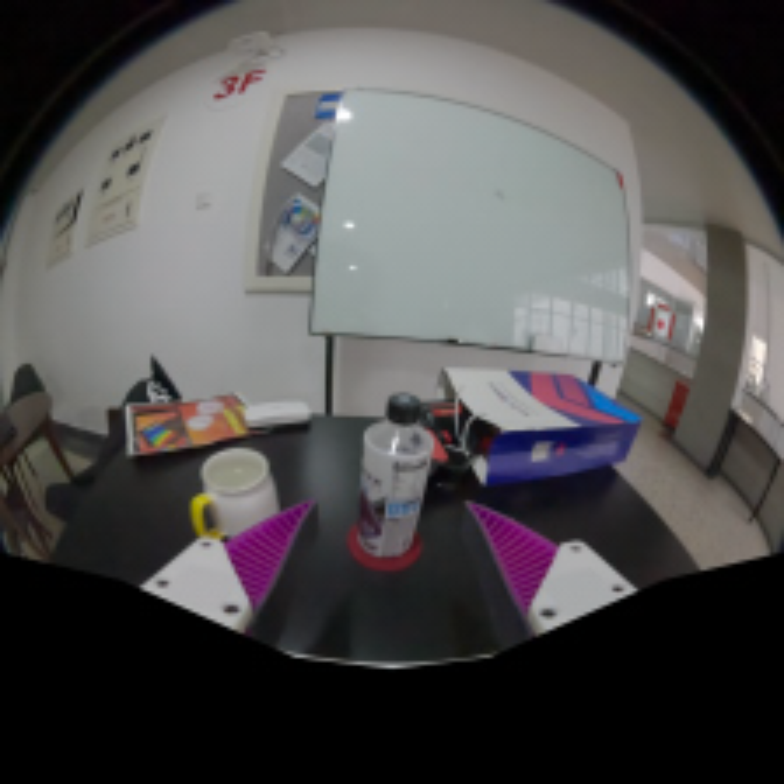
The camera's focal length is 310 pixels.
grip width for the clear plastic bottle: 6 centimetres
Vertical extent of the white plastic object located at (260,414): 4 centimetres
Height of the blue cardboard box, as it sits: 11 centimetres
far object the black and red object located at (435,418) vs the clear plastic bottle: the black and red object
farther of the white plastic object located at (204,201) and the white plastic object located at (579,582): the white plastic object located at (204,201)
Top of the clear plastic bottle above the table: 19 centimetres
